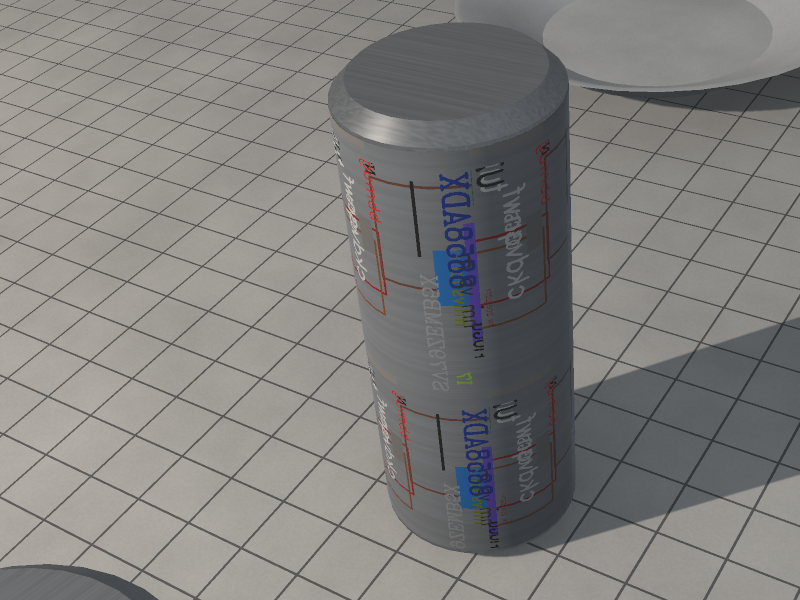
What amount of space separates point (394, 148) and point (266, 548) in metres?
0.139

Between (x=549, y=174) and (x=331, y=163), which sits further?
(x=331, y=163)

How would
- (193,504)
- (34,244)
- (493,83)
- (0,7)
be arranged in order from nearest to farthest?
1. (493,83)
2. (193,504)
3. (34,244)
4. (0,7)

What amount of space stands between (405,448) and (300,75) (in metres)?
0.290

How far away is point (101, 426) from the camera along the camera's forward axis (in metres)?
0.386

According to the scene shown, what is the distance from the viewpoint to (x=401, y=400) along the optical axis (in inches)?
11.81

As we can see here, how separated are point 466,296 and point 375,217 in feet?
0.089

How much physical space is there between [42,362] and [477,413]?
0.185 metres

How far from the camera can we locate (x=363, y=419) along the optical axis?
1.235 feet

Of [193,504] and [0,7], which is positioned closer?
[193,504]

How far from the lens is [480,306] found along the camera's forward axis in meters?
0.273

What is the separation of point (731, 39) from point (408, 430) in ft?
1.017

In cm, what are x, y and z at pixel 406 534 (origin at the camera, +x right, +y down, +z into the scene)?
(0.2, 6.5, 33.8)

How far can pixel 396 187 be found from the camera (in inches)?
10.13

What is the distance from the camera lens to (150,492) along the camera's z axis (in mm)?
361

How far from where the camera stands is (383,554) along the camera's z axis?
0.334 m

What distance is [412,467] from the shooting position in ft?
1.030

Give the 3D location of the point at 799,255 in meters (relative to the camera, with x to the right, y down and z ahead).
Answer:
(0.137, -0.015, 0.419)

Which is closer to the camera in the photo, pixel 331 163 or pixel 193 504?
pixel 193 504

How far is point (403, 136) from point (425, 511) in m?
0.115

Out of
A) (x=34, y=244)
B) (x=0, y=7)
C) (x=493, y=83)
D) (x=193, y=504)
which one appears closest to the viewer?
(x=493, y=83)

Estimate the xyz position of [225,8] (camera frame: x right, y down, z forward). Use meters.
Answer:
(-0.090, -0.150, 0.627)

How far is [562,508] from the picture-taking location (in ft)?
1.084
